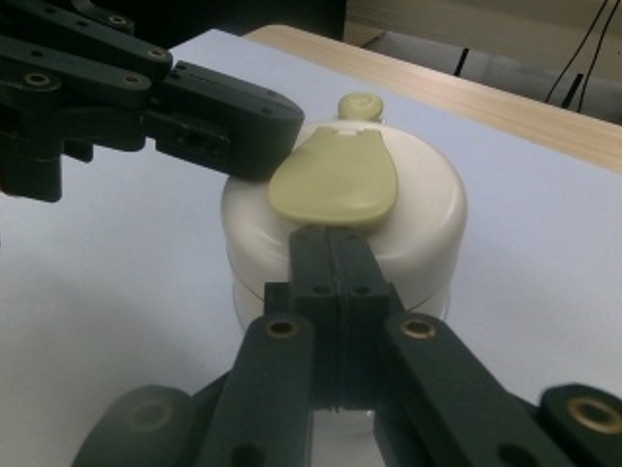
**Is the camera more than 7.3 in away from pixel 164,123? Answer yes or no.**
no

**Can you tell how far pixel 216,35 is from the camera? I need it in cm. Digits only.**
51.4

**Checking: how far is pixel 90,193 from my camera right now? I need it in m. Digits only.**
0.311

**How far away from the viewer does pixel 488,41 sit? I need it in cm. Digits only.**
132.9

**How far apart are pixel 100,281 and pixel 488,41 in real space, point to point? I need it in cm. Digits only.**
141.4

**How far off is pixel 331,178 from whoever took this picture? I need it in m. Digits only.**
0.107

